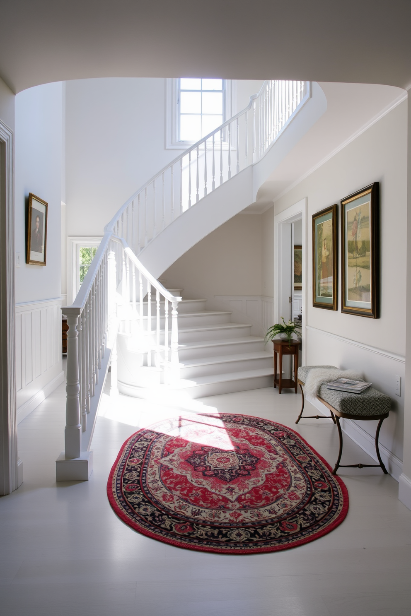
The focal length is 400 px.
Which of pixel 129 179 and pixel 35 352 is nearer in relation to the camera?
pixel 35 352

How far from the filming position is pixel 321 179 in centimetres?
411

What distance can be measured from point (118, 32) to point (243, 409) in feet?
11.2

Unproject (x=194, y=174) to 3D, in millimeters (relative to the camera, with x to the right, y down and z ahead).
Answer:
(-187, -2369, 7125)

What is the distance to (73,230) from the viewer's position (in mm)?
6914

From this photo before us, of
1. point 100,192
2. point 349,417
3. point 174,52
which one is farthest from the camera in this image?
point 100,192

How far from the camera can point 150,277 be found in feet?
14.5

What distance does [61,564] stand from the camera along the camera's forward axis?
188 cm

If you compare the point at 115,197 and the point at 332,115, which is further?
the point at 115,197

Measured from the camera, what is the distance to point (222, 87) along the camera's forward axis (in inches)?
285

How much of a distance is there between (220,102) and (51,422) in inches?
242

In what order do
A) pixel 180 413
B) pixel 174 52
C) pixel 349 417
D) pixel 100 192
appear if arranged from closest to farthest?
pixel 174 52 → pixel 349 417 → pixel 180 413 → pixel 100 192

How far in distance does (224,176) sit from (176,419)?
434cm

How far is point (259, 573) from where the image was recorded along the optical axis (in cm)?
182

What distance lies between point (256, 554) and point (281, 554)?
12 centimetres

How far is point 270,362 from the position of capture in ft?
17.9

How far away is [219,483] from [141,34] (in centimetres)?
259

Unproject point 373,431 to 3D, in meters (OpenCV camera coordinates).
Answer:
(1.29, 0.95, 3.10)

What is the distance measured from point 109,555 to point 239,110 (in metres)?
7.12

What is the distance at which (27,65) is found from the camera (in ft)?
7.13

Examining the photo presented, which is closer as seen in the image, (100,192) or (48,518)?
(48,518)

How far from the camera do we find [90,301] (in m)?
3.04

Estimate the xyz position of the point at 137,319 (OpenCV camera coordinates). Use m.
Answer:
(-0.83, 0.14, 4.95)
